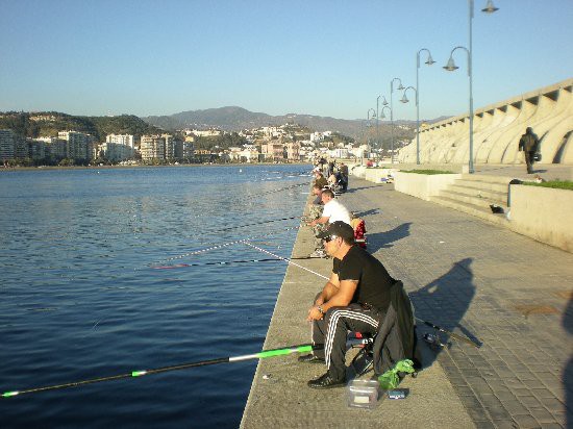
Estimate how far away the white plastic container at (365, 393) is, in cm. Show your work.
Edge pixels: (347, 392), (383, 392)
Real size ~ 25.1 cm
Size in pixels = 383 - 347 = 36 px
Focal length ~ 650 px
Distance = focal length * real size / size in pixels = 650 * 25.1 / 36 = 453.2 cm
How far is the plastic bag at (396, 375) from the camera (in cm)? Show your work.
Edge pixels: (380, 387), (413, 362)
Real size ~ 30.8 cm
Size in pixels = sqrt((413 - 380)**2 + (387 - 362)**2) = 41 px
Distance = focal length * real size / size in pixels = 650 * 30.8 / 41 = 488.3 cm
